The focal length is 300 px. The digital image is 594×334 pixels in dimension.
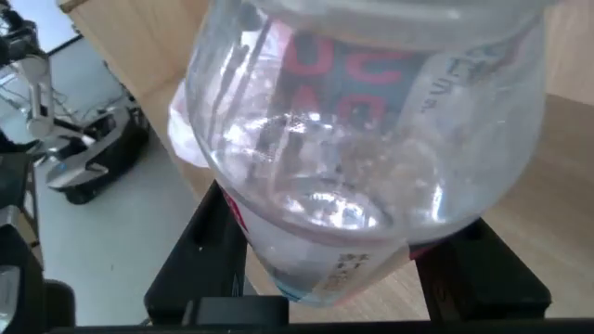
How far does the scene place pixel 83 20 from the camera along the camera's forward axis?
71.3 centimetres

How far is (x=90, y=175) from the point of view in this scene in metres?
1.688

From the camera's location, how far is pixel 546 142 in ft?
1.044

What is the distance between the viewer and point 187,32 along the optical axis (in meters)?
0.819
